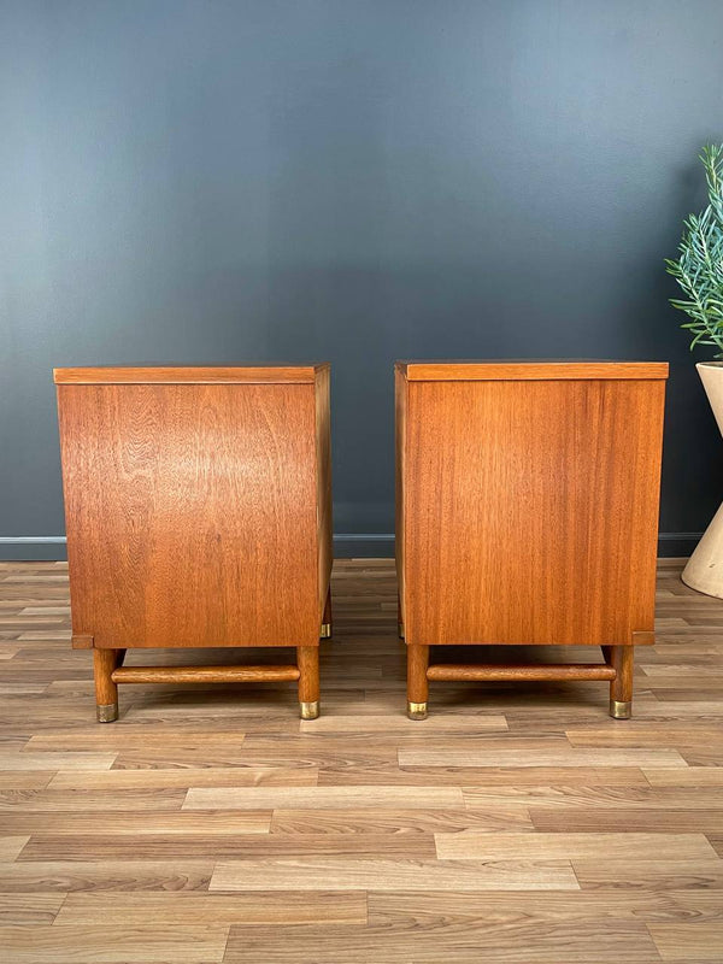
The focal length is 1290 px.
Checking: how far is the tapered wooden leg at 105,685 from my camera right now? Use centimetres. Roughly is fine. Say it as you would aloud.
Two hundred nineteen centimetres.

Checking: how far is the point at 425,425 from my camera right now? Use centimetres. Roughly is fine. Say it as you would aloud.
Two hundred ten centimetres.

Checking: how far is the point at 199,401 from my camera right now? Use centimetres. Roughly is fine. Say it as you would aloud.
Two hundred nine centimetres.

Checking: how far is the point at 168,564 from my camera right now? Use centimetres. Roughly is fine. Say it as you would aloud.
Two hundred thirteen centimetres.

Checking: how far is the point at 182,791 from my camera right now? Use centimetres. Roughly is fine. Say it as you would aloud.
One hundred ninety-seven centimetres.

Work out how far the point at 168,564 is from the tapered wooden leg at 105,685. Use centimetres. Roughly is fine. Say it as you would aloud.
Twenty-five centimetres.

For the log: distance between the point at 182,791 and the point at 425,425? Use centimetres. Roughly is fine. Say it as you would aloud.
Sixty-nine centimetres.

